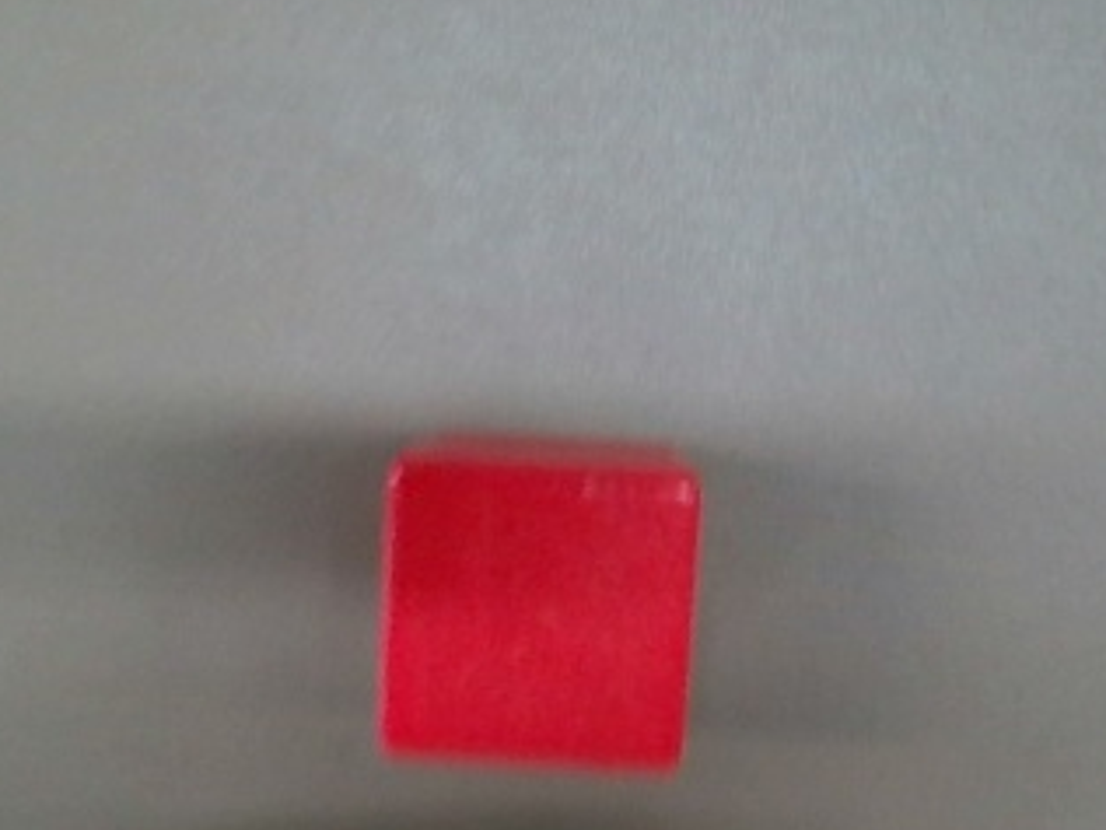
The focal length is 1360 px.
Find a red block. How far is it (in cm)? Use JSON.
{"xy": [540, 569], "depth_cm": 21.2}
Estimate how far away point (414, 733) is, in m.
0.22
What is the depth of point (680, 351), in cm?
24.9
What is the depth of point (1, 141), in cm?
24.3
